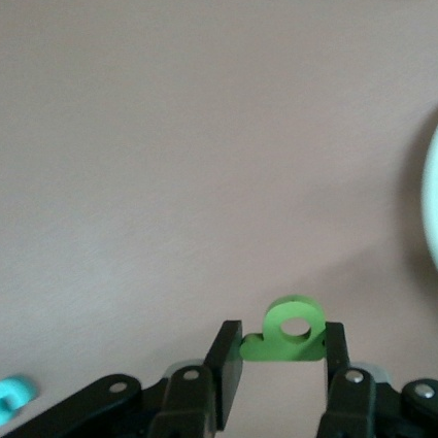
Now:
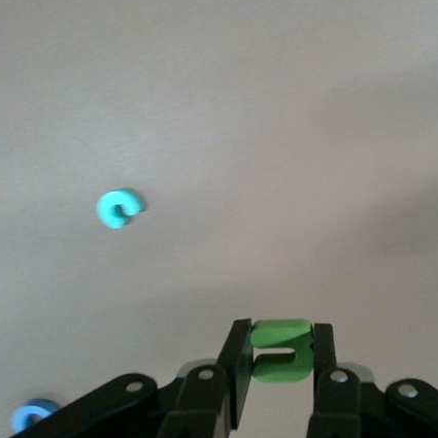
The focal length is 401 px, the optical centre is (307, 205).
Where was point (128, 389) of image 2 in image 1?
on the gripper
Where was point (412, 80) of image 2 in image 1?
[306, 228]
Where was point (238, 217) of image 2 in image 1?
hidden
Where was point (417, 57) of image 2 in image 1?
[308, 206]
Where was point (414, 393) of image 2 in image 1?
on the gripper
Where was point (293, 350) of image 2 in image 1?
moved
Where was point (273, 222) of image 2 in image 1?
hidden
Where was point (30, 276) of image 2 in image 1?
out of view
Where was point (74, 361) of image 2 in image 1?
out of view
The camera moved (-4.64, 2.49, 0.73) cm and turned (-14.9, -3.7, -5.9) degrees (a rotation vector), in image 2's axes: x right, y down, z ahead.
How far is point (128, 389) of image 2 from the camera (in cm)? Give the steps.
Match in image 1: it moves with the camera, so can't triangulate
Estimated depth ≈ 11.1 cm
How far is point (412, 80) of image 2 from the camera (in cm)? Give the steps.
Match in image 1: (306, 228)
Lens distortion: small
Without the rotation = (306, 228) rotated by (14.9, 3.7, 5.9) degrees = (335, 124)
Disparity in x = 335 - 412 = -77 px
Pixels from centre = 335 - 307 = 28 px
Depth = (focal length × move right - pixels from centre × move ahead) / disparity = (401 × (-4.64) - 28 × 0.73) / (-77) = (-1860.64 - 20.44) / (-77) = -1881.08 / (-77) = 24.4 cm
